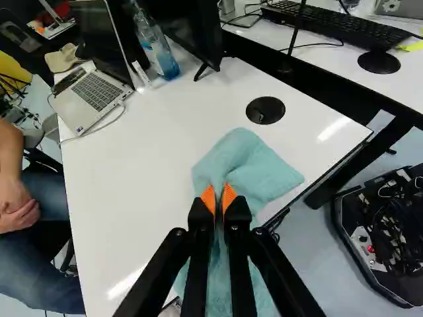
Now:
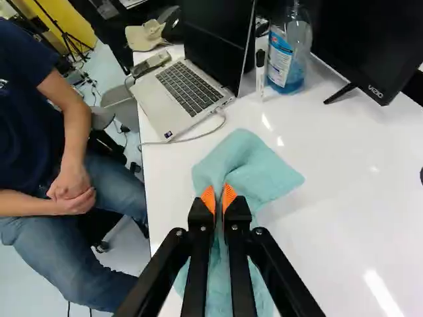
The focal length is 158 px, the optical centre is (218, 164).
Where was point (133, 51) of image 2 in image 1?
[54, 73]
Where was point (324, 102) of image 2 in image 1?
[194, 80]
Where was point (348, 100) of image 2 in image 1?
[210, 74]
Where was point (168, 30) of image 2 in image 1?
[81, 50]
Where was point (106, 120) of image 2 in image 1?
[36, 138]
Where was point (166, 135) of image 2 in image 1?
[78, 130]
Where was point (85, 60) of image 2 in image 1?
[23, 96]
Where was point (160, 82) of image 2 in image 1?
[74, 92]
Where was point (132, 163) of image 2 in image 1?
hidden
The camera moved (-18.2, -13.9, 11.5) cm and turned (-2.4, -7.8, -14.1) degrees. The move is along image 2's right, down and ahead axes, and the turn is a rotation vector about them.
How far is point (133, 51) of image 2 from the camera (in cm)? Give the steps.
Same point in image 1: (54, 73)
Lens distortion: too large to triangulate
Estimated depth ~ 70.1 cm
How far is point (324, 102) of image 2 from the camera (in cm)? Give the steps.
Same point in image 1: (194, 80)
Lens distortion: small
Corrected for the turn = (194, 80) rotated by (2.4, 7.8, 14.1) degrees = (238, 71)
Disparity in x = 238 - 324 = -86 px
Pixels from centre = 238 - 218 = 20 px
Depth = (focal length * move right - pixels from centre * move ahead) / disparity = (158 * (-18.2) - 20 * 11.5) / (-86) = (-2875.6 - 230) / (-86) = -3105.6 / (-86) = 36.1 cm
